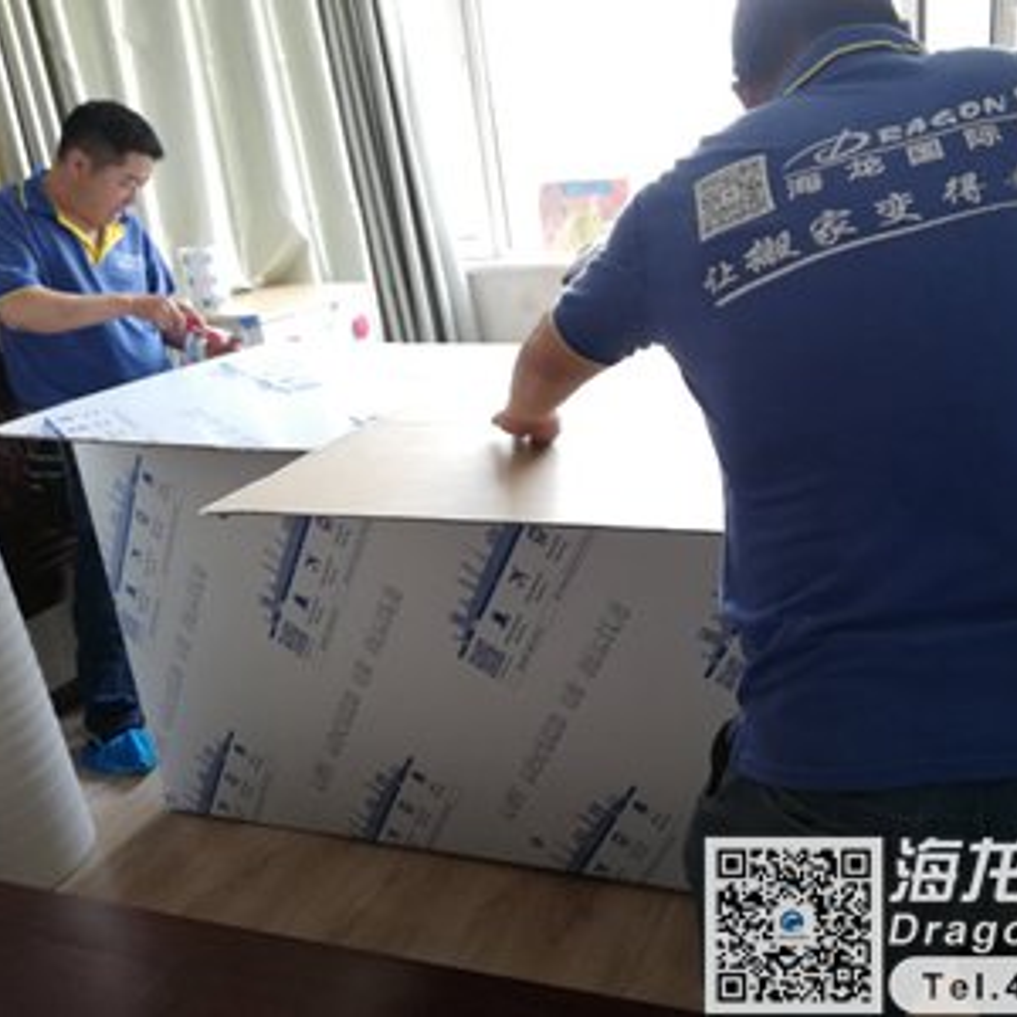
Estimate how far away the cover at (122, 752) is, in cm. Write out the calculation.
Endpoints: (80, 767), (155, 746)
Real span ≈ 20.0 cm
Span in pixels = √((155 - 80)² + (767 - 746)²) = 78 px
Focal length ≈ 1020 px
Depth = focal length × real span / span in pixels = 1020 × 20.0 / 78 = 261.5 cm
